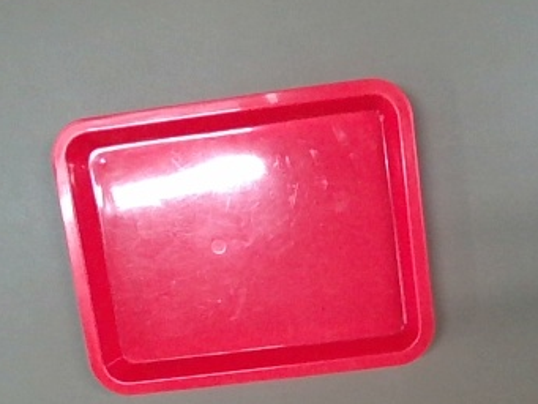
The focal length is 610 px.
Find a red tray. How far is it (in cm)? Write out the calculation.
Position in the image: (250, 237)
Endpoints: (70, 258), (424, 217)
Span in the image = sqrt((424 - 70)**2 + (258 - 217)**2) = 356 px
True span ~ 33.4 cm
Distance = focal length * true span / span in the image = 610 * 33.4 / 356 = 57.2 cm
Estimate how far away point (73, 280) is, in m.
0.60
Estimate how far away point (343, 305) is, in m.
0.60
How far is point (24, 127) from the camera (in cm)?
58.3
